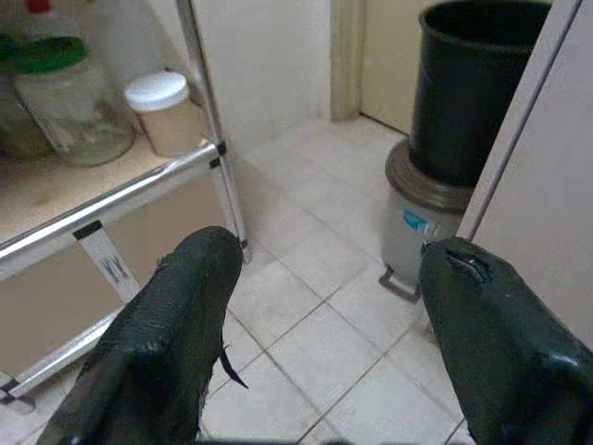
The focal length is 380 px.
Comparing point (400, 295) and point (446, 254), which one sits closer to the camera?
point (446, 254)

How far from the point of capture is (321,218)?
1.13m

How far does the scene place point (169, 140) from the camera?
0.72 meters

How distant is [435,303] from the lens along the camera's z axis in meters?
0.09

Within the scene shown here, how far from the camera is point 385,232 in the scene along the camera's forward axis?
0.94 metres

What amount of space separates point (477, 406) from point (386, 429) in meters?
0.79

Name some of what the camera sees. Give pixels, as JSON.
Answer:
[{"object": "black bin", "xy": [478, 87]}]

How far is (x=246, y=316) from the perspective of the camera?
925mm

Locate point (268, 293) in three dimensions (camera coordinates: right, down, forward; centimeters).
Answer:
(-7.9, 18.4, 96.7)

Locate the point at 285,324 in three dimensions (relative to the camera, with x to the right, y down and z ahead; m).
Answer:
(-0.032, 0.246, 0.908)

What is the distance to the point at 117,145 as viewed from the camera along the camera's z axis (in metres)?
0.75

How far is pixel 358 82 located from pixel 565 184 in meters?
1.10

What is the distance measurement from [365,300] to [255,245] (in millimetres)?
345

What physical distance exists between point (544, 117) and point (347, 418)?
2.129ft

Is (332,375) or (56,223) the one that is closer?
(56,223)

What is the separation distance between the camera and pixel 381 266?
1009 millimetres

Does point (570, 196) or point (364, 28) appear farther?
point (364, 28)

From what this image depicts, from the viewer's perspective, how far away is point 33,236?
615 millimetres
